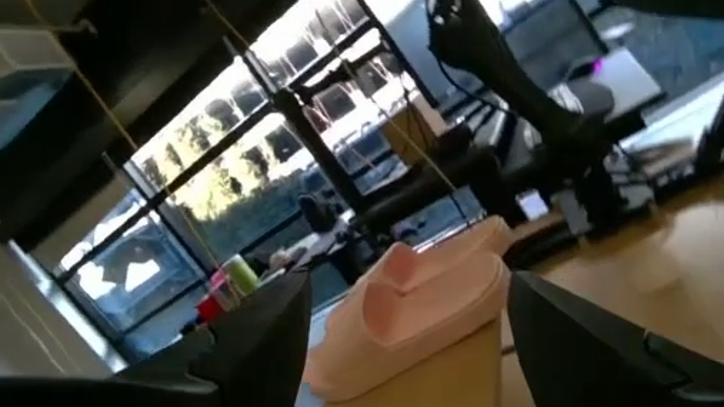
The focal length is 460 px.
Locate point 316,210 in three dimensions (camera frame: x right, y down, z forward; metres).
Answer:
(-0.293, 0.046, 2.999)

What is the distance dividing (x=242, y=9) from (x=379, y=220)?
262.2 centimetres

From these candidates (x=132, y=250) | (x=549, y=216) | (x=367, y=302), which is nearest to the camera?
(x=367, y=302)

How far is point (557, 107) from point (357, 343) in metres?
0.493

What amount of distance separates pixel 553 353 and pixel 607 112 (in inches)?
39.57

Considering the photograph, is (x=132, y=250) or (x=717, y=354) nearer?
(x=717, y=354)

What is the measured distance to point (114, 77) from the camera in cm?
359.8

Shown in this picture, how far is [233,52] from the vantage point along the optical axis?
11.104ft

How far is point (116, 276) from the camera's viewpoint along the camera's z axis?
4289mm

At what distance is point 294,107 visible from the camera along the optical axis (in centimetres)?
126.3

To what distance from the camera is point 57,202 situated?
4094 mm

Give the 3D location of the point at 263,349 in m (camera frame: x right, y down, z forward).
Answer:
(-0.015, 0.022, 0.070)

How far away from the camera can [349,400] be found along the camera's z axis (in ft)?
1.457

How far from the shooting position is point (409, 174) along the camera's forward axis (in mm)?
1227

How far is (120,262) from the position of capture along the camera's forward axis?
4.221m

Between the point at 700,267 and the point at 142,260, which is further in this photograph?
the point at 142,260

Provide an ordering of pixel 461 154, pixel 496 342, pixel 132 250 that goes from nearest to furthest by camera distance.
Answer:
1. pixel 496 342
2. pixel 461 154
3. pixel 132 250

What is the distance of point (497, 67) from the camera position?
70.9cm

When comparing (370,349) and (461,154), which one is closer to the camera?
(370,349)

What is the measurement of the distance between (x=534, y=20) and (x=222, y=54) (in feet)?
7.147

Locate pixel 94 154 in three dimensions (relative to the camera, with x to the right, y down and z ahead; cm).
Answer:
(-218.1, -39.7, 380.0)

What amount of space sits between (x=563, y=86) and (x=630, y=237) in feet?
2.638

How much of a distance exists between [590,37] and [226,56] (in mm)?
2442
